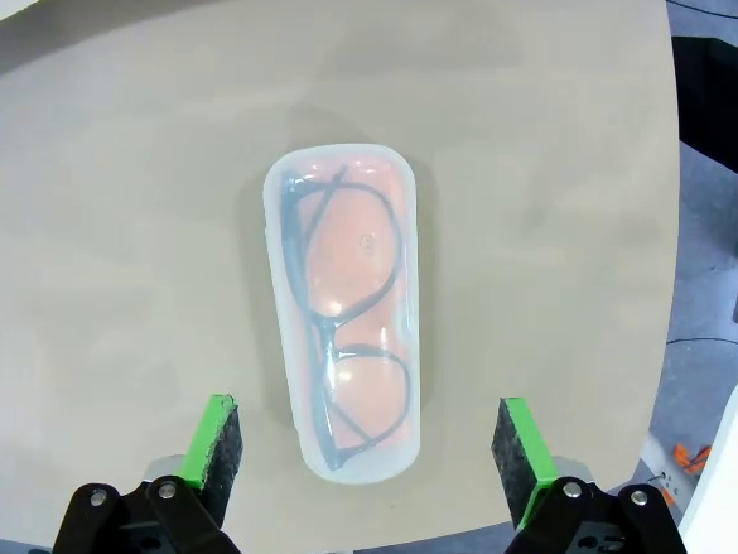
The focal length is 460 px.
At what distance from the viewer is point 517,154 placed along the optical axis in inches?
7.81

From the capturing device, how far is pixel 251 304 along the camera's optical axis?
214mm

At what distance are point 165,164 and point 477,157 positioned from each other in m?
0.141

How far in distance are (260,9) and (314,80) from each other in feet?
0.135

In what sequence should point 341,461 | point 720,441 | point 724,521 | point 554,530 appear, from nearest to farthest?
point 554,530, point 341,461, point 720,441, point 724,521

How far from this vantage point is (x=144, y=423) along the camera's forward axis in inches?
9.16

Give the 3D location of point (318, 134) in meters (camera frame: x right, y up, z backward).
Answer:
(-0.022, 0.062, -0.190)

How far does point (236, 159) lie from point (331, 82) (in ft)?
0.174

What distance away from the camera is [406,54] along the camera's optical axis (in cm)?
18.1

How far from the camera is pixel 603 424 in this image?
0.839ft

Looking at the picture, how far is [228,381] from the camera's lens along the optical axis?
227 mm

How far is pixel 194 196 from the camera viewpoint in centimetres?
19.5

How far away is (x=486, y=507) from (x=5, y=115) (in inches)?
14.65

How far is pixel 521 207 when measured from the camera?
20.7cm

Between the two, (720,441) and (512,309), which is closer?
(512,309)

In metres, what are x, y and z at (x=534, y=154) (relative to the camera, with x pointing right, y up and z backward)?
(0.077, 0.058, -0.199)

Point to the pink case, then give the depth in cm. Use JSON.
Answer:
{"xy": [343, 312], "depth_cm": 21.7}

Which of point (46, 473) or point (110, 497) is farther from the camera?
point (46, 473)
